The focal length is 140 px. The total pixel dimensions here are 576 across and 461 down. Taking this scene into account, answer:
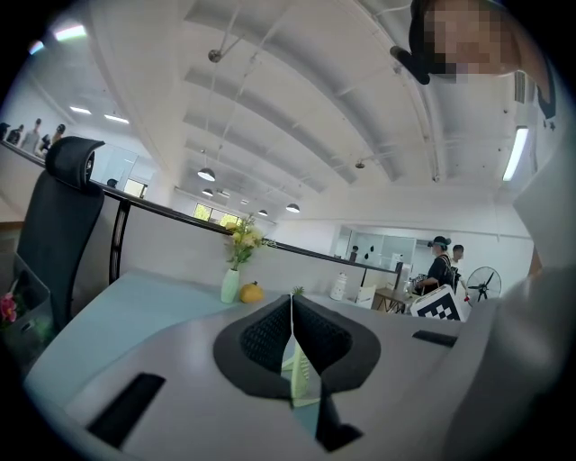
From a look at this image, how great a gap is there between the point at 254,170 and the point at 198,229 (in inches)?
199.08

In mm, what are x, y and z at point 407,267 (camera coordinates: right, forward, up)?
(3946, 3602, -1313)

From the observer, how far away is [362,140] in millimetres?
2352

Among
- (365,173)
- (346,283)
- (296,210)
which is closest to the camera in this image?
(346,283)

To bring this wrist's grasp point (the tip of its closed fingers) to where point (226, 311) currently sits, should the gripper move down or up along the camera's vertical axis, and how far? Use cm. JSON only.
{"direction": "down", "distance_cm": 21.2}

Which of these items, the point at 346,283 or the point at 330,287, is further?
the point at 346,283

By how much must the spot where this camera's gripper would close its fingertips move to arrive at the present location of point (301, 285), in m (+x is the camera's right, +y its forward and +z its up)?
(0.069, 0.673, -0.294)

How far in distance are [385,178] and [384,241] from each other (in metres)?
2.40

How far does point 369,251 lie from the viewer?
4.93 metres

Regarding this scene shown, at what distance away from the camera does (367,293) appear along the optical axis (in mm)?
990

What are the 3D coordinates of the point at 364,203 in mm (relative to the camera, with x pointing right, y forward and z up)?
(2456, 4091, 815)

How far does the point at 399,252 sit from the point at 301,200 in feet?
15.09

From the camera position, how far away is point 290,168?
14.914 ft

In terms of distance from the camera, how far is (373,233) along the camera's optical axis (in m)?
4.91

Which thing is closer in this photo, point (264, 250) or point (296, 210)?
point (264, 250)

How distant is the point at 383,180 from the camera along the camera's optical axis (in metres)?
3.55

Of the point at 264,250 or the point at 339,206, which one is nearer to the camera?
the point at 264,250

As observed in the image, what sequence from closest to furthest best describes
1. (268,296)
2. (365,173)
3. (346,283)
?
(268,296), (346,283), (365,173)

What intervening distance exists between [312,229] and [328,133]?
11.850 feet

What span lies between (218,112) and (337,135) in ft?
9.84

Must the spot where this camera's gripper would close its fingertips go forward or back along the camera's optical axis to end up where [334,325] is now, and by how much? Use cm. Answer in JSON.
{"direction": "back", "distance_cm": 4.8}

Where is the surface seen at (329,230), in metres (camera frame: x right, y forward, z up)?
(1.563, 5.091, -0.086)

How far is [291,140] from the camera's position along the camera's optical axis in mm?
3276

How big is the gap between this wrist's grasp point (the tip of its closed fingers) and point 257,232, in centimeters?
41.5

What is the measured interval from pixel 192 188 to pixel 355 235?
23.250ft

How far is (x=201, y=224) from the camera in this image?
48.7 centimetres

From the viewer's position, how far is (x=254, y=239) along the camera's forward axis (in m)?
0.49
